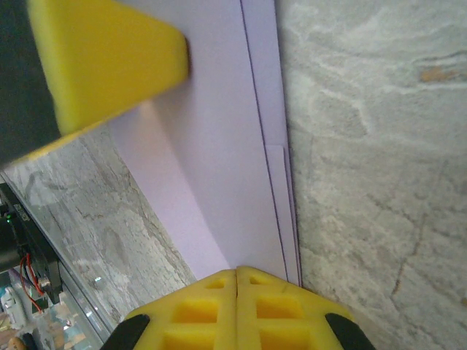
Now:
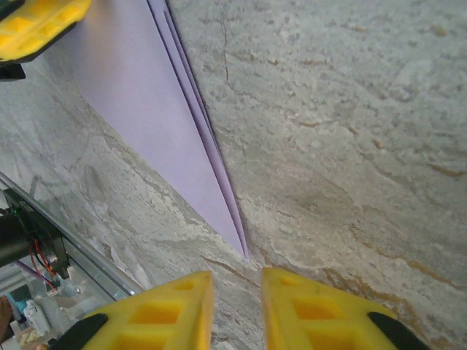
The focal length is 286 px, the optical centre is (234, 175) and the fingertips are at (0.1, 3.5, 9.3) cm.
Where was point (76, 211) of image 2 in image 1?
[84, 255]
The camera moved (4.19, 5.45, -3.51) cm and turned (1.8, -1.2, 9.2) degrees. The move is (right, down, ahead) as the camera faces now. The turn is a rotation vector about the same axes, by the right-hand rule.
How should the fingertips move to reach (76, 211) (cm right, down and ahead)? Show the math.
Same point in image 1: (84, 255)
Lens distortion: small
Corrected for the turn = (84, 255) rotated by (-1.8, 1.2, -9.2) degrees = (105, 286)
Parallax in y = 286 - 211 = 75 px
Pixels from centre = 286 - 175 = 111 px
Depth = (focal length * move down - pixels from centre * move ahead) / parallax = (286 * 5.45 - 111 * (-3.51)) / 75 = (1558.7 - (-389.61)) / 75 = 1948.31 / 75 = 26.0 cm
Right of the camera = (x - centre x) * depth / focal length = (76 - 234) * 26.0 / 286 = -14.4 cm
Down from the camera = (y - centre y) * depth / focal length = (211 - 175) * 26.0 / 286 = 3.3 cm
Offset = (right, down, depth) - fingertips = (-14.4, 3.3, 26.0) - (0.1, 3.5, 9.3) = (-14.5, -0.2, 16.7) cm
If I closed now, would that point be between the fingertips? no
